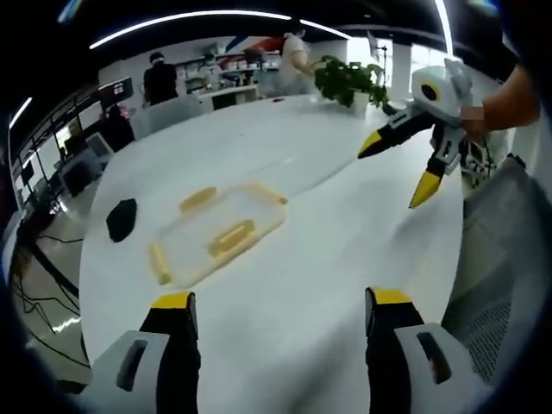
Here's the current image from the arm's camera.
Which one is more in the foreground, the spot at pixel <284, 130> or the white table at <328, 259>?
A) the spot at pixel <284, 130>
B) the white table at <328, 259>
B

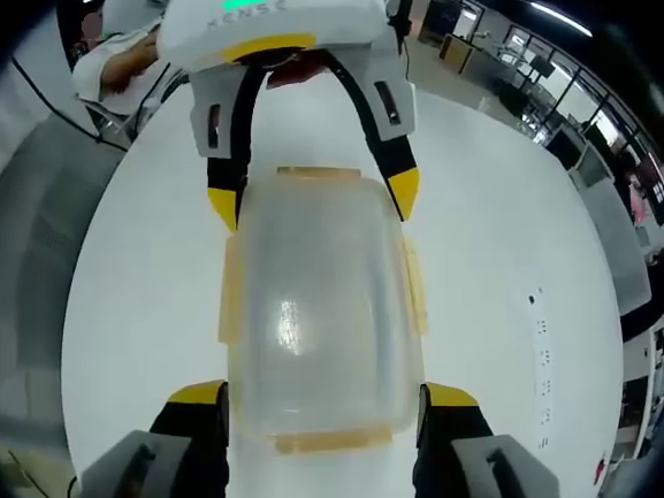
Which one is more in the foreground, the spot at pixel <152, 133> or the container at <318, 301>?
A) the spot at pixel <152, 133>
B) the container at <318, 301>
B

